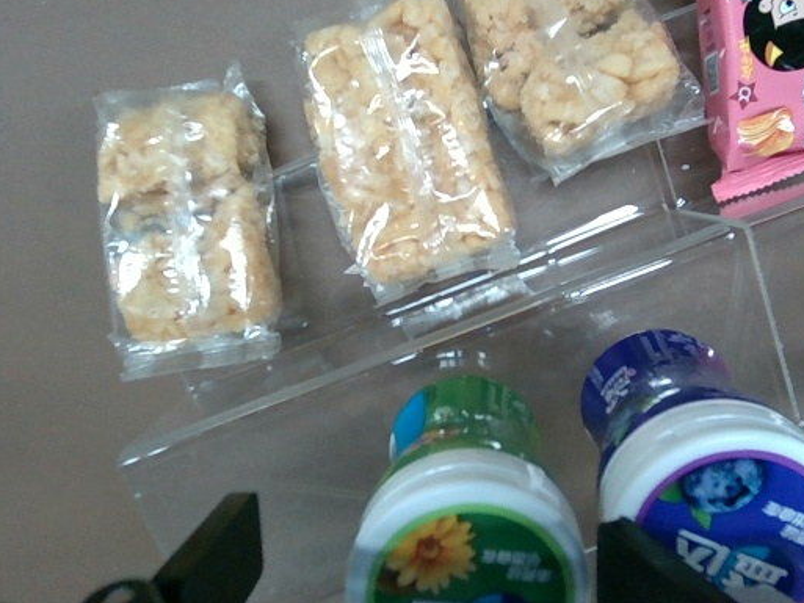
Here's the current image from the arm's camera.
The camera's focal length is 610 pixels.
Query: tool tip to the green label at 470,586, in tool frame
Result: 0.8 cm right, then 0.8 cm down, then 2.5 cm back
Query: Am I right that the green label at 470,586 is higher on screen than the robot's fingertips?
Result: no
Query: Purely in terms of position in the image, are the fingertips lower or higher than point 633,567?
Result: higher
